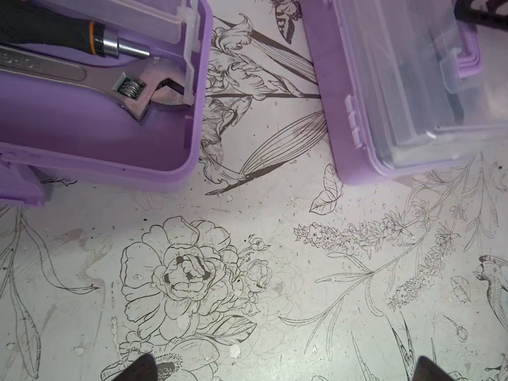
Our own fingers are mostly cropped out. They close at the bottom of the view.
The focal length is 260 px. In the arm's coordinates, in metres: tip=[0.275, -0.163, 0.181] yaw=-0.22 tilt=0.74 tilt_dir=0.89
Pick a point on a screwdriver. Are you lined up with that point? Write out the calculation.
Screwdriver: pixel (31, 27)
Going straight down, the gripper lands at: (220, 311)
Error right in the picture: about -0.159 m
Error up in the picture: about 0.211 m
Picture right, in the arm's axes = (cos(yaw), sin(yaw)) = (cos(-0.22), sin(-0.22)) = (0.976, -0.218)
Picture up, in the arm's axes = (-sin(yaw), cos(yaw)) = (0.218, 0.976)
Move = error right * picture right + error up * picture up = -0.159 * (0.976, -0.218) + 0.211 * (0.218, 0.976) = (-0.109, 0.241) m
Goal = tip + move = (0.275, -0.163) + (-0.109, 0.241) = (0.166, 0.078) m
Length of the move = sqrt((-0.109)^2 + 0.241^2) = 0.265 m
Lined up (within 0.02 m)? 0.265 >= 0.02, so no
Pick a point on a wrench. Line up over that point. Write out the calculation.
Wrench: pixel (122, 83)
Going straight down, the gripper lands at: (220, 311)
Error right in the picture: about -0.101 m
Error up in the picture: about 0.199 m
Picture right, in the arm's axes = (cos(yaw), sin(yaw)) = (cos(-0.22), sin(-0.22)) = (0.976, -0.218)
Picture up, in the arm's axes = (-sin(yaw), cos(yaw)) = (0.218, 0.976)
Move = error right * picture right + error up * picture up = -0.101 * (0.976, -0.218) + 0.199 * (0.218, 0.976) = (-0.055, 0.216) m
Goal = tip + move = (0.275, -0.163) + (-0.055, 0.216) = (0.220, 0.053) m
Length of the move = sqrt((-0.055)^2 + 0.216^2) = 0.223 m
Lined up before the move (within 0.02 m)? 0.223 >= 0.02, so no
